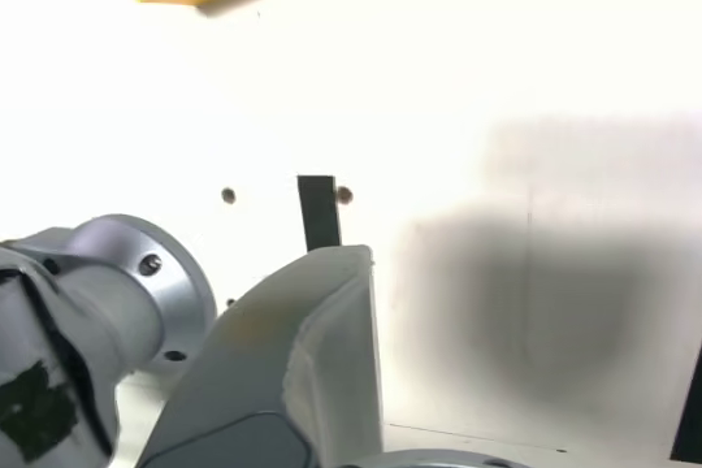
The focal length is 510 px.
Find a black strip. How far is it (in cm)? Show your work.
Pixel: (320, 213)
Edges: (301, 214), (337, 208)
Span in the image = √((337 - 301)² + (214 - 208)²) = 36 px
True span ≈ 1.9 cm
Distance = focal length · true span / span in the image = 510 · 1.9 / 36 = 26.9 cm
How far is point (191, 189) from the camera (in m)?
0.271
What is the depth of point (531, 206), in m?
0.225
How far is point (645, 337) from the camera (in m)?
0.237
